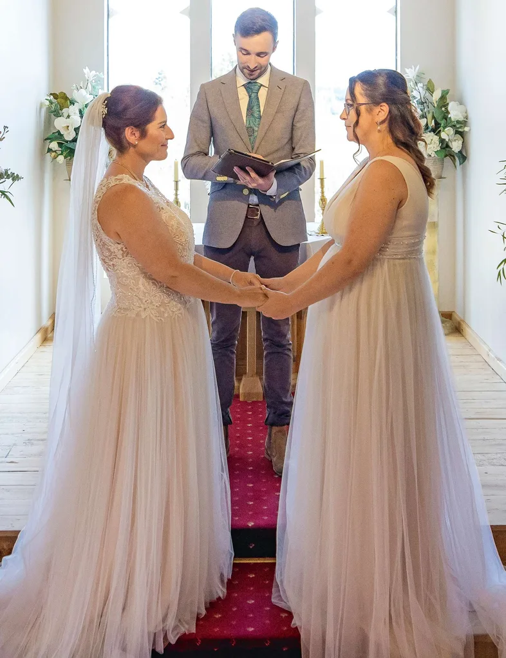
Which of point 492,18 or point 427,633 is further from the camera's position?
point 492,18

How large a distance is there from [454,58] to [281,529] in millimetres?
4896

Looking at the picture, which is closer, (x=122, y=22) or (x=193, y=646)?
(x=193, y=646)

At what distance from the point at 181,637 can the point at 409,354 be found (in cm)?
108

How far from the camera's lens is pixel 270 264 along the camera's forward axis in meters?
3.36

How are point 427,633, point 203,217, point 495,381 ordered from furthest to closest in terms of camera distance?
point 203,217, point 495,381, point 427,633

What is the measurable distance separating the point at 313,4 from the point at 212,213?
3.67 meters

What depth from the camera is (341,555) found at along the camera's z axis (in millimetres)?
2346

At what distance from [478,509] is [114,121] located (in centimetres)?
169

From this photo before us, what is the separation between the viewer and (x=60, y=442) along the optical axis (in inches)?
101

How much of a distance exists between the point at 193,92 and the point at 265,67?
126 inches

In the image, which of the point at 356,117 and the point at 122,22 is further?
the point at 122,22

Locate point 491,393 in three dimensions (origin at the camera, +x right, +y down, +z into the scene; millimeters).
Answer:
(1394, 380, 4703)

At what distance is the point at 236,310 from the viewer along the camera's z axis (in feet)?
10.8

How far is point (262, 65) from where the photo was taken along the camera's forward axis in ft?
10.7

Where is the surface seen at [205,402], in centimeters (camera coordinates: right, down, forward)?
(-15, 24, 262)

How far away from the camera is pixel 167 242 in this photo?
95.6 inches

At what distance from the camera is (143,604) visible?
2291 mm

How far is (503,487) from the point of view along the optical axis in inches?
128

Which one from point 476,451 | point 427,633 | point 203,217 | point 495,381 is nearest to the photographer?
point 427,633

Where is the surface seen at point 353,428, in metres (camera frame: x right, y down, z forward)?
(0.30, 0.30, 2.38)

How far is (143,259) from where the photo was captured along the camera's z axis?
2.41 meters

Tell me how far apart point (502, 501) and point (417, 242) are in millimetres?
1247
